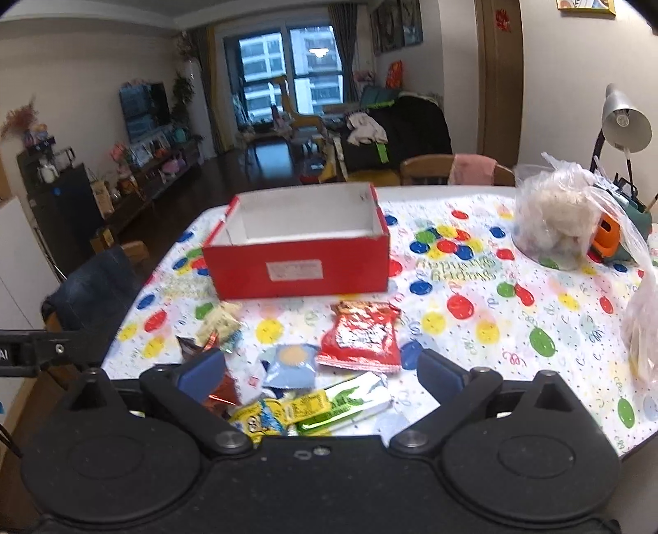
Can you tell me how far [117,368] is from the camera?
394 mm

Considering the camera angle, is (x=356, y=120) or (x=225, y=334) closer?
(x=225, y=334)

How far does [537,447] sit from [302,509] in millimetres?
49

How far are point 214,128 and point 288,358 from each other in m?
4.97

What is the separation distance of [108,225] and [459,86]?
9.836 feet

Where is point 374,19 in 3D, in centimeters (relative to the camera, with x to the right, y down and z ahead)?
(69.2, -355.2, 298.4)

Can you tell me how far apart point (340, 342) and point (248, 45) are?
5.34m

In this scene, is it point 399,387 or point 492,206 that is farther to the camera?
point 492,206

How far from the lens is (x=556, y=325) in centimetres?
36.7

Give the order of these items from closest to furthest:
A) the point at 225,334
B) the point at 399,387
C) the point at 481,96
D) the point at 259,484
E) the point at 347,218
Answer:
the point at 259,484 → the point at 399,387 → the point at 225,334 → the point at 347,218 → the point at 481,96

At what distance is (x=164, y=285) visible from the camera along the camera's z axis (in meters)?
0.56

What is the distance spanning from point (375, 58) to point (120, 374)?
15.363 feet

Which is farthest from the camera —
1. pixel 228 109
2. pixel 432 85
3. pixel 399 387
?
pixel 228 109

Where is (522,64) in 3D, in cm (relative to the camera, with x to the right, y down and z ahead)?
(160.9, -175.1, 160.8)

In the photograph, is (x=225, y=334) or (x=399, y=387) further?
(x=225, y=334)

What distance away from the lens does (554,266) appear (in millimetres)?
475

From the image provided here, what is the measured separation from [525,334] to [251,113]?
5.24 m

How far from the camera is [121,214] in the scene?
233.2cm

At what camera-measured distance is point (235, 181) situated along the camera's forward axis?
3264mm

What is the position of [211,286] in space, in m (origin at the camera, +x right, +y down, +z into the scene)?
(-0.204, 0.010, 0.536)

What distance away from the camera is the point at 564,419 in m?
0.05

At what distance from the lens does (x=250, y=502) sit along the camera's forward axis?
0.04 meters

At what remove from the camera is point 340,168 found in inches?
83.65
